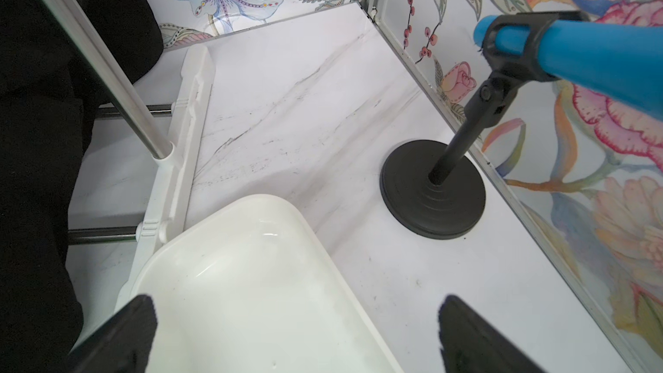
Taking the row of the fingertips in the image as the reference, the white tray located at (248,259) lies above it.
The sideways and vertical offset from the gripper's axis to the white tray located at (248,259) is 5.1cm to the left and 15.0cm down.
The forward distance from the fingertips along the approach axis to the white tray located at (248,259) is 16.6cm.
